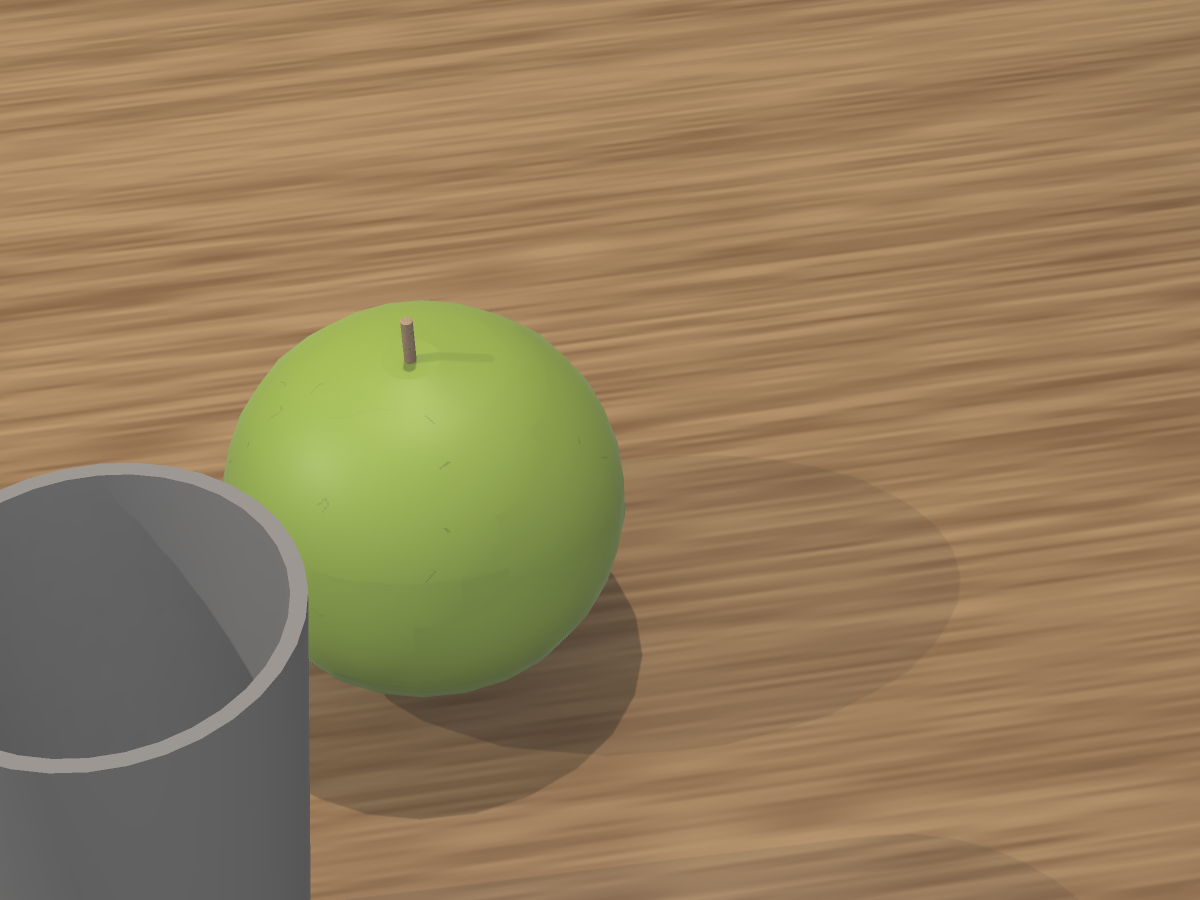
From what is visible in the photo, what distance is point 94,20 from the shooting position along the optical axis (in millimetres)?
829

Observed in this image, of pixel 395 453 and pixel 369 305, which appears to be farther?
pixel 369 305

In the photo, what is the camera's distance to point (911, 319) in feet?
2.384

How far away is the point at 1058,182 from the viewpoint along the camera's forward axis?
2.503 ft

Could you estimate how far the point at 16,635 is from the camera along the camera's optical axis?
1.774ft

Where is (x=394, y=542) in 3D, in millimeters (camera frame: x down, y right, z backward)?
(18, -40, -591)

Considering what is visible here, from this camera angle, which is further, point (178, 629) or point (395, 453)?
point (395, 453)

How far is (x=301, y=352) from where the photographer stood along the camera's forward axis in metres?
0.618

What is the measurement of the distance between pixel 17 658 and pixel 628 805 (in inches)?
5.45

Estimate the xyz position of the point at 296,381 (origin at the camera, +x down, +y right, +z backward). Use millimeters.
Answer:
(-14, -61, -610)

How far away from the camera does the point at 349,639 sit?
0.604 meters

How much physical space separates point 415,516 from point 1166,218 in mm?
249

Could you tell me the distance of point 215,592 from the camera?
540mm

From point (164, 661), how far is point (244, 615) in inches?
1.01

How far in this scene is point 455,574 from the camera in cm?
59.3

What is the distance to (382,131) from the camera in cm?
78.8

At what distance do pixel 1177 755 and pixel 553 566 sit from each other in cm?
13.6

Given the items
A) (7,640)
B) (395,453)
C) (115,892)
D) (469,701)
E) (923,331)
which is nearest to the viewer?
(115,892)

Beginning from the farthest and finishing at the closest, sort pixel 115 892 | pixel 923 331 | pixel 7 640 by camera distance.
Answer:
pixel 923 331, pixel 7 640, pixel 115 892

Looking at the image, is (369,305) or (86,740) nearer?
(86,740)

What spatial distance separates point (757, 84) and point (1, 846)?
0.365 meters

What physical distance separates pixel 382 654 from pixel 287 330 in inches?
5.83

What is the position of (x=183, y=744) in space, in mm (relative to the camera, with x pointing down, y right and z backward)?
(47, -66, -483)
